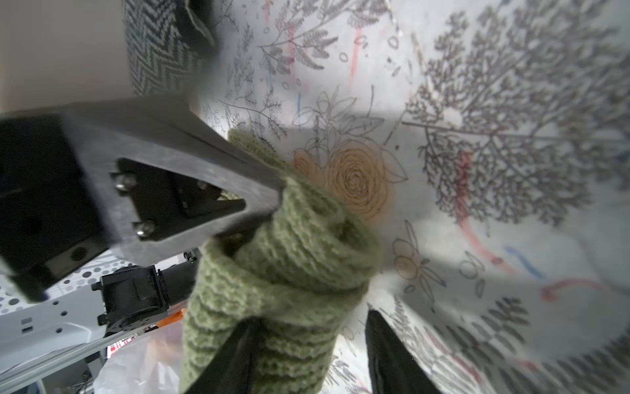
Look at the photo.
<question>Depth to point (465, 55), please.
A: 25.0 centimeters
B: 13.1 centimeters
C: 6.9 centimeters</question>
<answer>C</answer>
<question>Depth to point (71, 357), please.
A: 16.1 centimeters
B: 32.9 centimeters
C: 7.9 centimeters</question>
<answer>B</answer>
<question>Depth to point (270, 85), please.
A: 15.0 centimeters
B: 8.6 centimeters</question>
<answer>A</answer>
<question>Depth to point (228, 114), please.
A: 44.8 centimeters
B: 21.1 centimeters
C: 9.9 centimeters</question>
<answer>B</answer>
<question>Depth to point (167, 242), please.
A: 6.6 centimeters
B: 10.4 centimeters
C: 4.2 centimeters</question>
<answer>B</answer>
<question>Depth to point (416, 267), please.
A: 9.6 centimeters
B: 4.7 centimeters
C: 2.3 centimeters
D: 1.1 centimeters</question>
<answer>A</answer>
